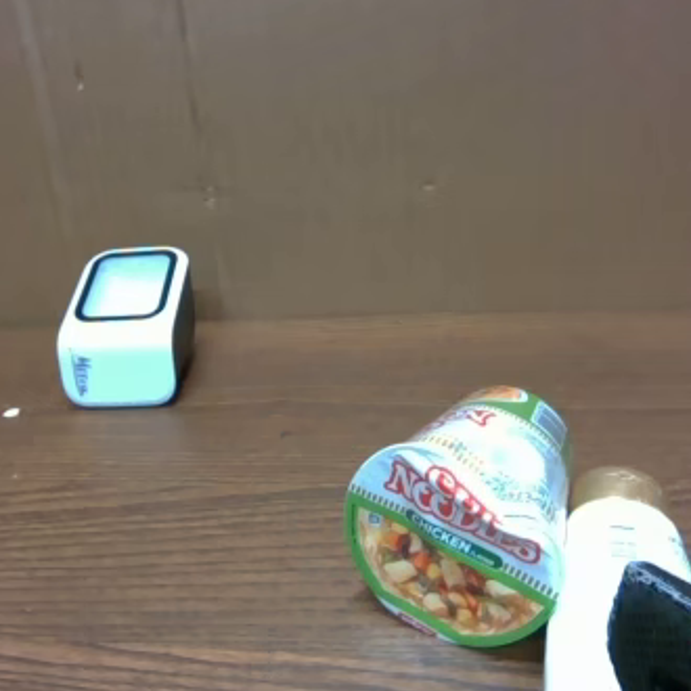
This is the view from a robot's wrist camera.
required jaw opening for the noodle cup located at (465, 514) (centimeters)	9.4
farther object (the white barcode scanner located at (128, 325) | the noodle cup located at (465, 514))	white barcode scanner
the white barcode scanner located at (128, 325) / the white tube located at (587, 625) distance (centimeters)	35.6
